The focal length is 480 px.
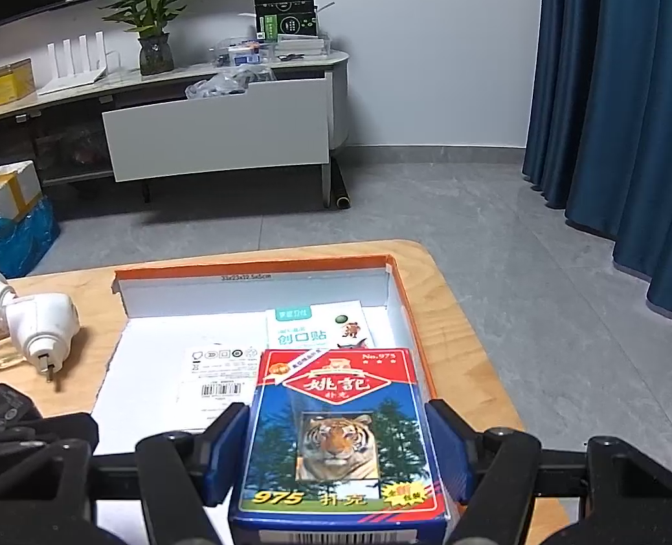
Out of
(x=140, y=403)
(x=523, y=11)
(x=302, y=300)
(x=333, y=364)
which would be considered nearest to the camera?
(x=333, y=364)

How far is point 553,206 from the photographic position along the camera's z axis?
4.799ft

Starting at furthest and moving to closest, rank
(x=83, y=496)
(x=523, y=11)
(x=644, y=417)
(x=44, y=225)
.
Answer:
(x=523, y=11) > (x=44, y=225) > (x=644, y=417) > (x=83, y=496)

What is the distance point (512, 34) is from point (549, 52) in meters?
0.210

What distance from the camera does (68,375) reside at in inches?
13.08

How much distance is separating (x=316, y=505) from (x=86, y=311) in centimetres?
37.6

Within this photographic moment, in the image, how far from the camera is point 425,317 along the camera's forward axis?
1.268 feet

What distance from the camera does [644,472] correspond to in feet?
0.228

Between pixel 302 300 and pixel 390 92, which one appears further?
pixel 390 92

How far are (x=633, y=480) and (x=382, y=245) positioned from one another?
42.1 cm

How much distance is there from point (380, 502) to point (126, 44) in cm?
171.3

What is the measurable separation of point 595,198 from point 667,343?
0.531 m

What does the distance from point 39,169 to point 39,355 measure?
1.291 metres

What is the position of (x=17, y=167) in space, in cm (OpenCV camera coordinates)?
(-94.7, -32.6, 119.0)

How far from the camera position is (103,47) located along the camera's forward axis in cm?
137.7

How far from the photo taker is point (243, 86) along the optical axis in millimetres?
1192

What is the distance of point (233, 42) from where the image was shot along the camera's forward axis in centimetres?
138.5

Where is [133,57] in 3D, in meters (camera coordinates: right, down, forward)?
(-0.693, -0.746, 1.439)

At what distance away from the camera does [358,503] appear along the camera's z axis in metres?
0.103

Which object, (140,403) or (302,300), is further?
(302,300)

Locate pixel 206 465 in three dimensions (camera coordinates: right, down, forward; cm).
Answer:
(-2.8, 4.1, 9.4)

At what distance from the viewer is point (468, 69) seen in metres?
1.565

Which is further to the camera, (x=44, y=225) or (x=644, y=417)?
(x=44, y=225)
